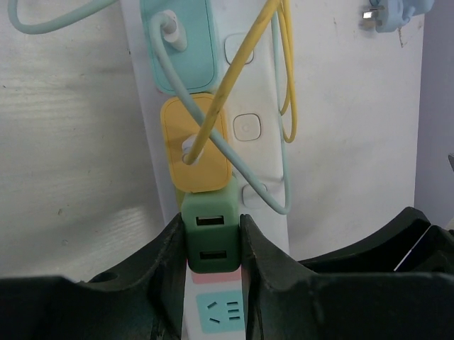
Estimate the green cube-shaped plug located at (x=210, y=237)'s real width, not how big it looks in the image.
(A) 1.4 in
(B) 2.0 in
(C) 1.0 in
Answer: C
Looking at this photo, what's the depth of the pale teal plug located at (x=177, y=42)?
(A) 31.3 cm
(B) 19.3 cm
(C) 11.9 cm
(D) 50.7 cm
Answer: C
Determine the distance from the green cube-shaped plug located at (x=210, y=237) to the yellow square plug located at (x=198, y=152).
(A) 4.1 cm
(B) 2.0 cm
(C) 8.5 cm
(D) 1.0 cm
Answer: A
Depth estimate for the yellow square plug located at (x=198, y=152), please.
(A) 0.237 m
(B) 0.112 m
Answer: B
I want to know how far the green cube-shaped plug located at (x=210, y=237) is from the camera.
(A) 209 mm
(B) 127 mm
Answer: B
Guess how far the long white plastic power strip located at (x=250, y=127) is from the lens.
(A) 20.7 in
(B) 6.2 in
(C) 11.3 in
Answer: B
